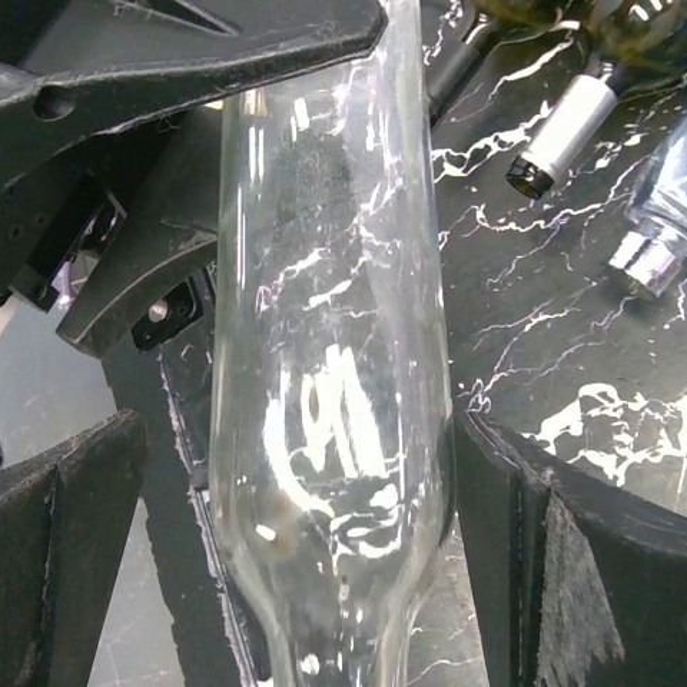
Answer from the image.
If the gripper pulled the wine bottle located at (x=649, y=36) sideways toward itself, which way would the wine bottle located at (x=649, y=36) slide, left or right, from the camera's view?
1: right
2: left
2
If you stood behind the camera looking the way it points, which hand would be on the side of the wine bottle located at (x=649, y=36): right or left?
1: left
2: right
2
